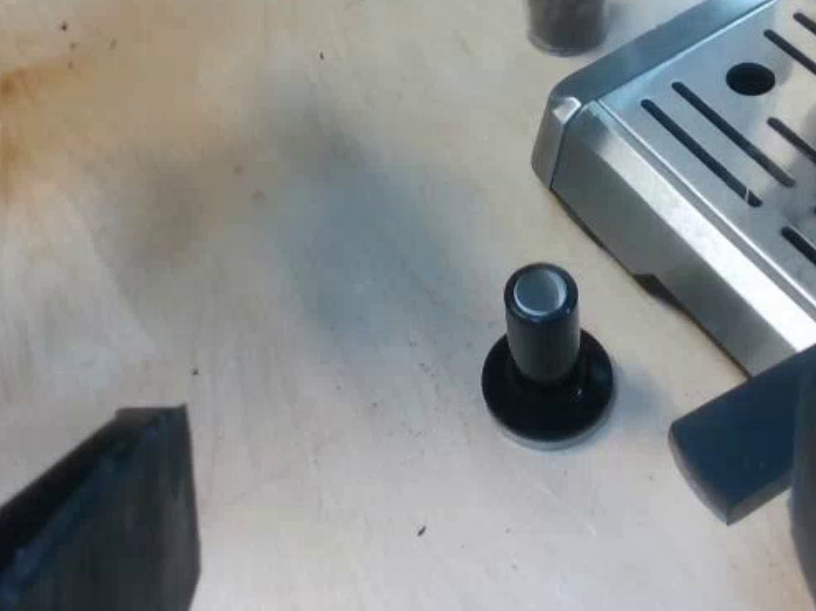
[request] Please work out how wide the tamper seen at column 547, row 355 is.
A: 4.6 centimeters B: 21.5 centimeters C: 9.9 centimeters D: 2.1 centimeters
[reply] A
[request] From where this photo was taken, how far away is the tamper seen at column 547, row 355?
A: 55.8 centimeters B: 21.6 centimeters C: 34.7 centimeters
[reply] C
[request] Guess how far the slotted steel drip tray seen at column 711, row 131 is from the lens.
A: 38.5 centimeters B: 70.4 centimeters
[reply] A
